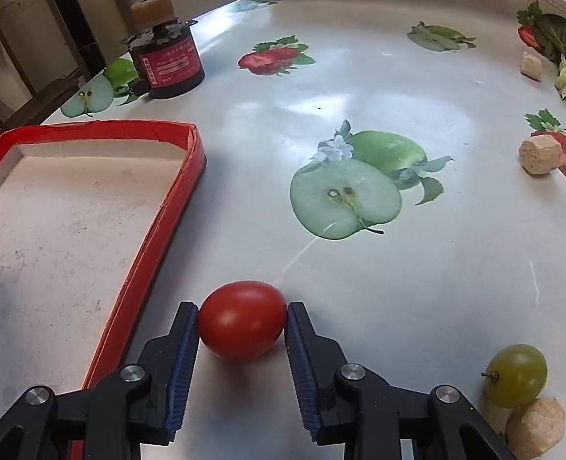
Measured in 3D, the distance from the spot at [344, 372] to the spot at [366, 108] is 18.6 cm.
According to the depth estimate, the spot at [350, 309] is 13.4 cm from the camera.
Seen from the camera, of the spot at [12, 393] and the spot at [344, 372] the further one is the spot at [12, 393].
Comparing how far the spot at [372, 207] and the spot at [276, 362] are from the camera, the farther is the spot at [372, 207].
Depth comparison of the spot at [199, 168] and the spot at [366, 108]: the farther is the spot at [366, 108].
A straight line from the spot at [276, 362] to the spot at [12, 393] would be 14.1 cm long.
